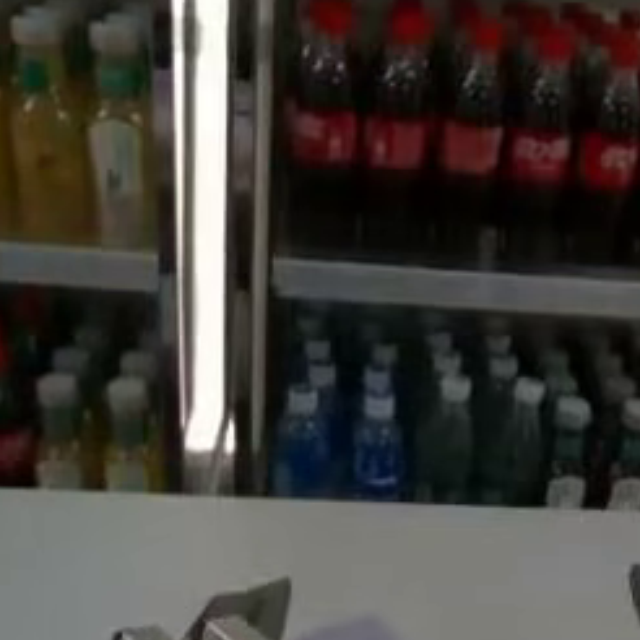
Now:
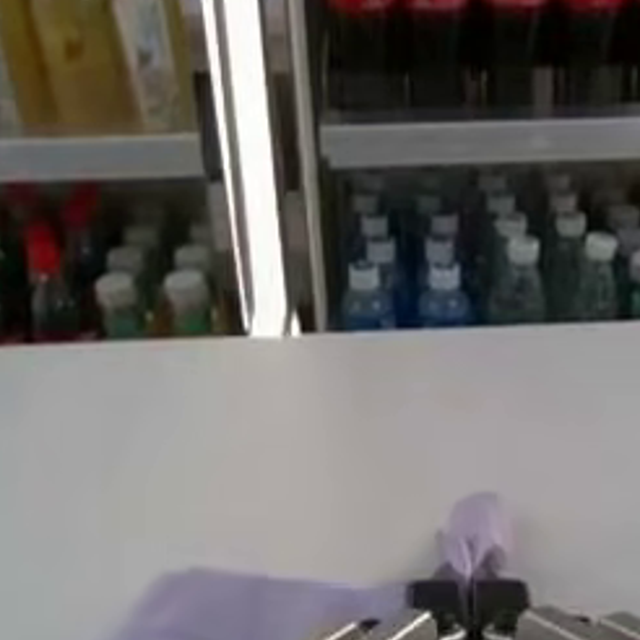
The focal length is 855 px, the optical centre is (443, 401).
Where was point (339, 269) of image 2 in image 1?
[279, 388]
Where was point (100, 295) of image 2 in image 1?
[40, 394]
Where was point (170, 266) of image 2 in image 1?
[114, 371]
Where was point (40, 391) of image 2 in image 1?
out of view
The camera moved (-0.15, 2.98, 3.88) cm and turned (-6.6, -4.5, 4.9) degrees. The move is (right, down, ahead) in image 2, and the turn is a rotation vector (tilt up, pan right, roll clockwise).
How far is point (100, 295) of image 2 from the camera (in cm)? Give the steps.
In image 1: (40, 394)
Lens distortion: small
Corrected for the turn = (40, 394) rotated by (6.6, 4.5, -4.9) degrees = (114, 328)
Disparity in y = 328 - 295 = 33 px
Pixels from centre = 328 - 401 = -73 px
Depth = (focal length · move down - pixels from centre · move ahead) / disparity = (855 · 2.98 - (-73) · 3.88) / 33 = (2547.9 - (-283.24)) / 33 = 2831.14 / 33 = 85.8 cm
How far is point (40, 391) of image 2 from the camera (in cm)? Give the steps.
In image 1: out of view, so can't triangulate
Estimated depth ≈ 29.2 cm
